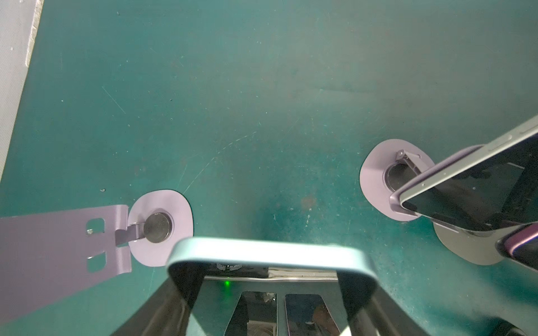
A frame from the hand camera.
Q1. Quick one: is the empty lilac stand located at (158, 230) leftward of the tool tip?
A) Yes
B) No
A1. A

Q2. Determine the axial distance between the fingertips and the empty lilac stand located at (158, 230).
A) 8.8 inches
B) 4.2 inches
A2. B

